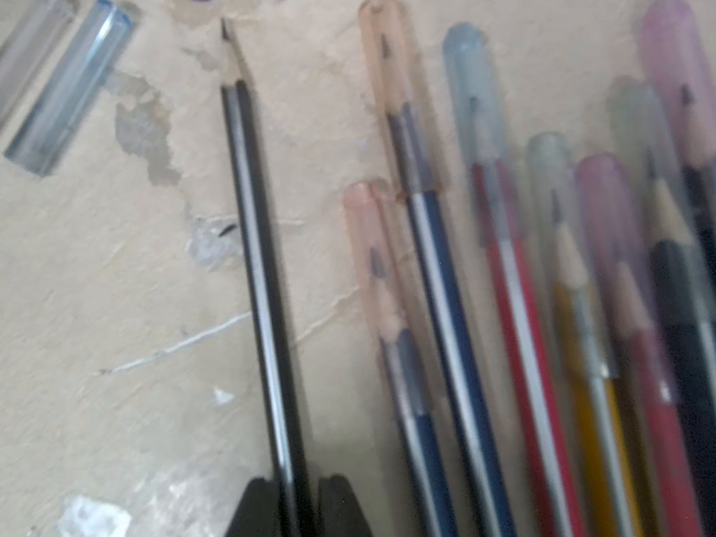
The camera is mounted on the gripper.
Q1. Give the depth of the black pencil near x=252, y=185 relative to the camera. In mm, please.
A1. 108 millimetres

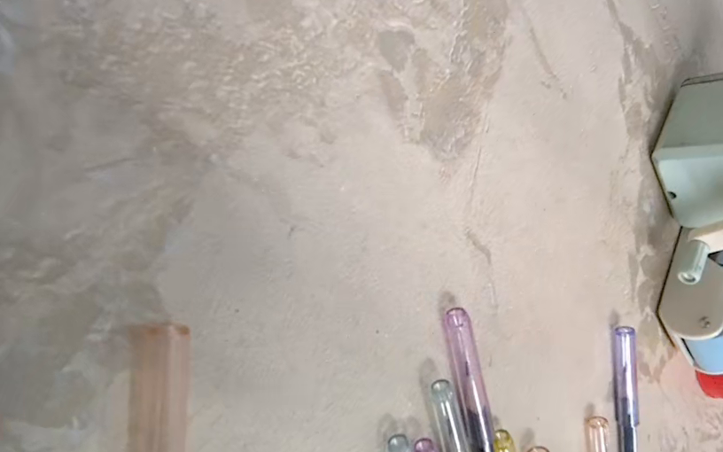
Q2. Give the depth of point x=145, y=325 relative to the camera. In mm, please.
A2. 134 millimetres

